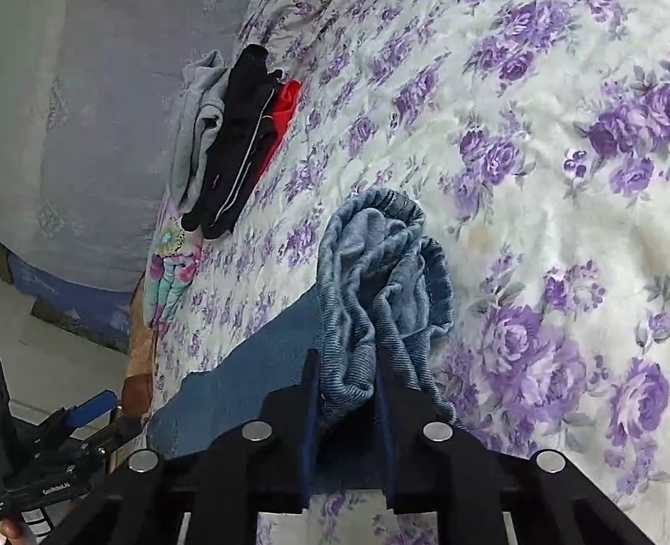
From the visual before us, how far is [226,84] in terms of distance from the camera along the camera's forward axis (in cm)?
50.5

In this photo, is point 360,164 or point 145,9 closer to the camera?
point 360,164

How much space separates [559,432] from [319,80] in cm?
47.8

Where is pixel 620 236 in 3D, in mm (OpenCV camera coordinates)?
(85, -11, 87)

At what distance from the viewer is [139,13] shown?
64.0 centimetres

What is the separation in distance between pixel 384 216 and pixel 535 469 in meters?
0.112

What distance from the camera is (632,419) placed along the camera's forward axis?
0.227ft

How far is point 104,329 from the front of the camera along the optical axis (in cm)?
177.4

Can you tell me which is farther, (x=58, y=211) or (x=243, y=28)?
(x=58, y=211)

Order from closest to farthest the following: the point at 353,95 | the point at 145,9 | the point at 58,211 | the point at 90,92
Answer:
the point at 353,95, the point at 145,9, the point at 90,92, the point at 58,211

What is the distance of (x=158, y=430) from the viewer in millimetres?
541

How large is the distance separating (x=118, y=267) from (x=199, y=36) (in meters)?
0.977

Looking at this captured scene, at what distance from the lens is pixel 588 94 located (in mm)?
106

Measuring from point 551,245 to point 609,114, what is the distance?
54 mm

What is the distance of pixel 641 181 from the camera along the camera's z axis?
0.270 feet

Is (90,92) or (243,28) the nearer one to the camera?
(243,28)

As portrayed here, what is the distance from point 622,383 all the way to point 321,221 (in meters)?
0.254

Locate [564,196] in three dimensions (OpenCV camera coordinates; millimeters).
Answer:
(79, -26, 110)

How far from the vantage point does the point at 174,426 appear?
0.480m

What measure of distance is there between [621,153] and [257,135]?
1.629 ft

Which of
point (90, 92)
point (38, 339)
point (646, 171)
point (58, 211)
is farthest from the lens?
point (38, 339)

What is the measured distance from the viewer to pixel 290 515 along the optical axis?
204 millimetres

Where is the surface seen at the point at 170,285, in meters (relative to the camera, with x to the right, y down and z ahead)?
(-0.397, 0.031, 0.835)
